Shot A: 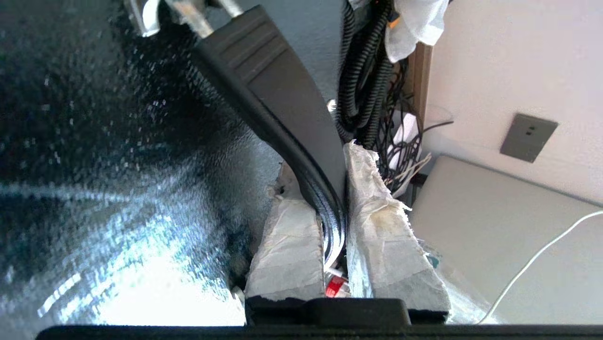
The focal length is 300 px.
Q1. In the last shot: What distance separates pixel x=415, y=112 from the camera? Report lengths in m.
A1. 0.797 meters

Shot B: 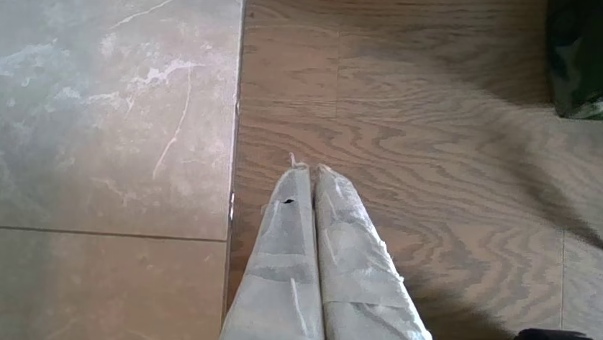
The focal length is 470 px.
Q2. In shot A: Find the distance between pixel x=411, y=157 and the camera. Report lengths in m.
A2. 0.795 meters

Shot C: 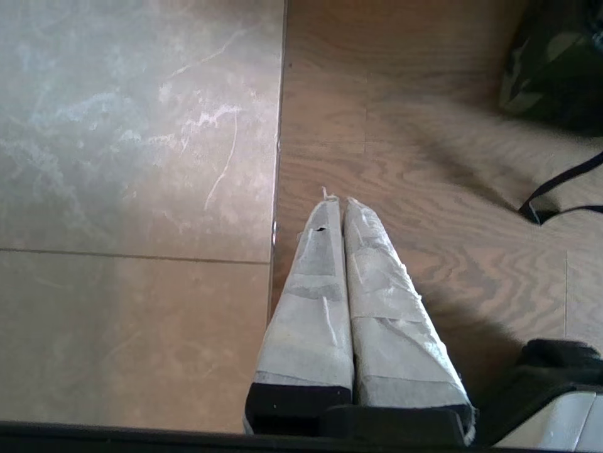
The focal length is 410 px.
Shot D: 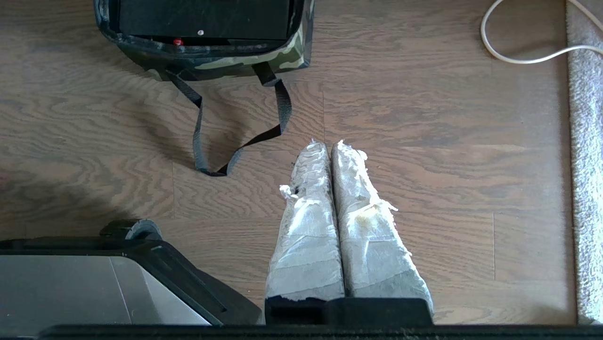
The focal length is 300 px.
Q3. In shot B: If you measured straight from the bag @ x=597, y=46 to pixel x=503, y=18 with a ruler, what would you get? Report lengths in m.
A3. 0.138 meters

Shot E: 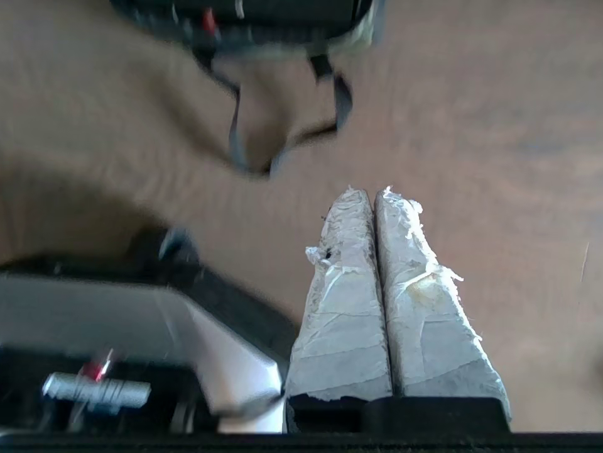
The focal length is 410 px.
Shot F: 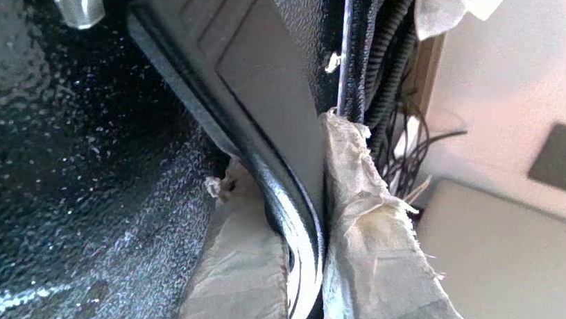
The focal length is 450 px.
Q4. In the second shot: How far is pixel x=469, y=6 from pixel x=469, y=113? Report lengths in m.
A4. 0.146 meters

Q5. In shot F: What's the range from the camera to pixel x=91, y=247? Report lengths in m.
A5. 0.097 meters

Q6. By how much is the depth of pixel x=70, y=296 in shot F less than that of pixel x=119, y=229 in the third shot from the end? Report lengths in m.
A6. 0.403 meters

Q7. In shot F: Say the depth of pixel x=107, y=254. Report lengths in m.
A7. 0.104 meters

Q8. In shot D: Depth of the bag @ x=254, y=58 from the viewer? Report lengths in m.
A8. 0.451 meters

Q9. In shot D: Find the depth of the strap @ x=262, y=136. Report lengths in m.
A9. 0.574 meters

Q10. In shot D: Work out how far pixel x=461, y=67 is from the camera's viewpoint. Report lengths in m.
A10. 0.572 meters

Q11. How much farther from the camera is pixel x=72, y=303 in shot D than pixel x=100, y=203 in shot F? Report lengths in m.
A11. 0.251 meters

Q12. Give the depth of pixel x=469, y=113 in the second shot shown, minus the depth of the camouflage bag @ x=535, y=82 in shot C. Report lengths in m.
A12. 0.093 meters

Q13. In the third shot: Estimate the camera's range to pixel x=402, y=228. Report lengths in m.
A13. 0.610 meters

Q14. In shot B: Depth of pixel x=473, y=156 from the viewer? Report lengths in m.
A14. 0.641 meters

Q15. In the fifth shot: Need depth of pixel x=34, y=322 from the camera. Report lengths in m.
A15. 0.503 meters

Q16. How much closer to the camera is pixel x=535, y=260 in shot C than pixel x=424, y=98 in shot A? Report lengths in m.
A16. 0.171 meters

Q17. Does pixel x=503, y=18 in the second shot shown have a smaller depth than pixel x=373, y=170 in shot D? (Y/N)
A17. N

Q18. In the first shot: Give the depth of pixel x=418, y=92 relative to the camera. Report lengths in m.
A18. 0.774 meters

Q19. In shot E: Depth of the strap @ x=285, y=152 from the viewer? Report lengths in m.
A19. 0.646 meters

